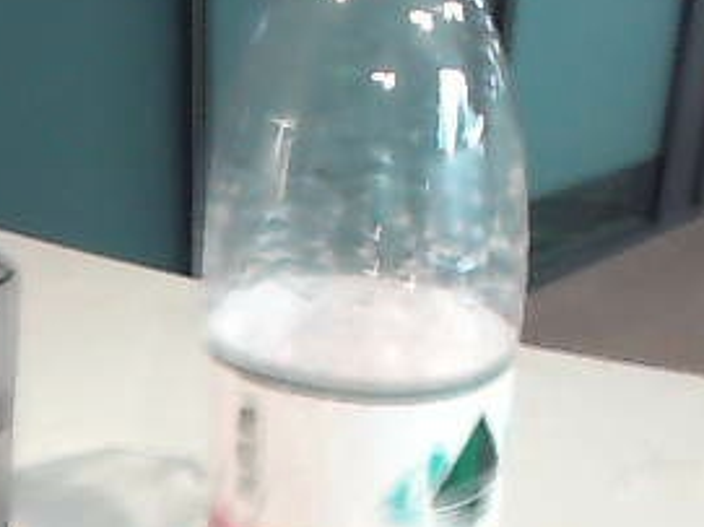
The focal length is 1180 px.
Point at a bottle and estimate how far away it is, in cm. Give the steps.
Position in the image: (367, 172)
Opposite edges: (209, 328), (518, 328)
Apparent span = 518 - 209 = 309 px
Actual span: about 5.8 cm
Distance = focal length * actual span / apparent span = 1180 * 5.8 / 309 = 22.1 cm
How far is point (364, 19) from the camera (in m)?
0.203
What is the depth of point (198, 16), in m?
2.010
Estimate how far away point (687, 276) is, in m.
3.201
